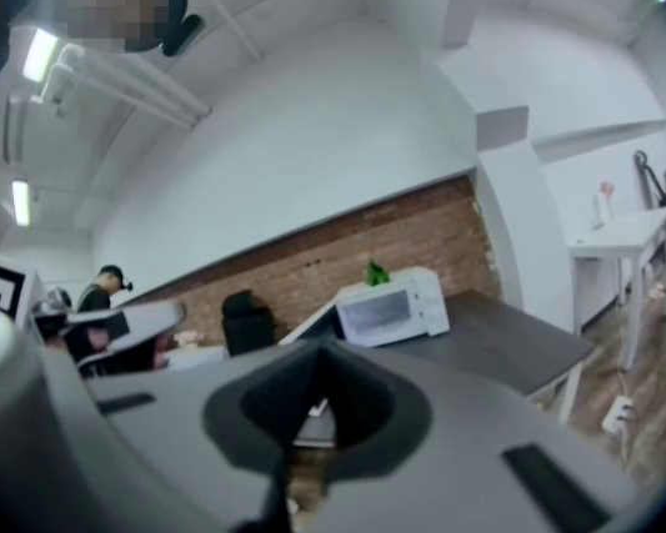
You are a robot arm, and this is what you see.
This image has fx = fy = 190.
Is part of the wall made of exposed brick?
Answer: Yes, the lower part of the wall shows exposed brick.
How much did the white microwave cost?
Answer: Can't tell from the photo.
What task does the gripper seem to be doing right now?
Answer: Unclear; no task is evident.
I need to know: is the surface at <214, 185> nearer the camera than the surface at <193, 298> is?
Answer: yep
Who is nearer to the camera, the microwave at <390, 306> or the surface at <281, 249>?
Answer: the microwave at <390, 306>
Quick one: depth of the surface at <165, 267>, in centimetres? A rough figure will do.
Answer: ~139 cm
